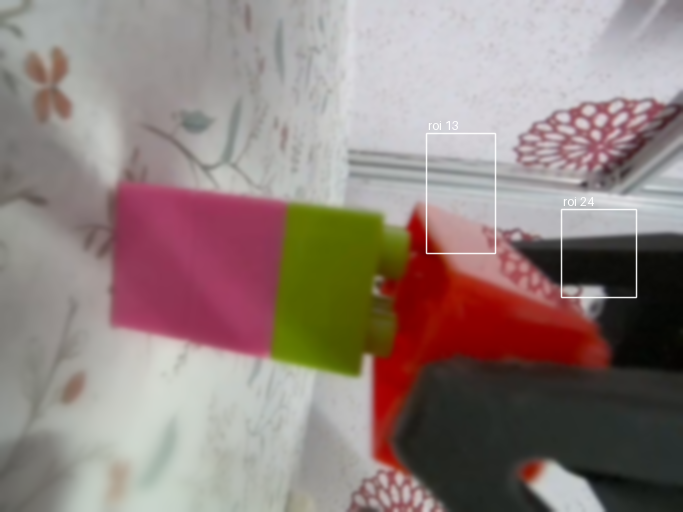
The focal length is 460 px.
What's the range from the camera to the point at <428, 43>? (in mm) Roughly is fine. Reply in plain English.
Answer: The point at <428, 43> appears at a camera distance of 584 millimetres.
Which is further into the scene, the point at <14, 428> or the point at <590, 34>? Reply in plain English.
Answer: When the point at <14, 428> and the point at <590, 34> are compared by camera distance, the farther is the point at <590, 34>.
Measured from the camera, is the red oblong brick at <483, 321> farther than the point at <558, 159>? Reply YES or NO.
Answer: NO.
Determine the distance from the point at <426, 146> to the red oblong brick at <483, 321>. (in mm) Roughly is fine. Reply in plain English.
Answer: A straight line from the point at <426, 146> to the red oblong brick at <483, 321> would be 729 millimetres long.
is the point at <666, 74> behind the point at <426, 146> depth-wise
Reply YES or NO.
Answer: NO.
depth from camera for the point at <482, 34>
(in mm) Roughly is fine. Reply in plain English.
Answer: Relative to the camera, the point at <482, 34> sits at a depth of 569 millimetres.
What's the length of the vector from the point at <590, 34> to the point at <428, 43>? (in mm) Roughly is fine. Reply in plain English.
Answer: The Euclidean distance from the point at <590, 34> to the point at <428, 43> measures 162 millimetres.
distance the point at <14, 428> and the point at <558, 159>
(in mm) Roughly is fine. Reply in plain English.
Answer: Measured point to point, the point at <14, 428> and the point at <558, 159> are 829 millimetres apart.
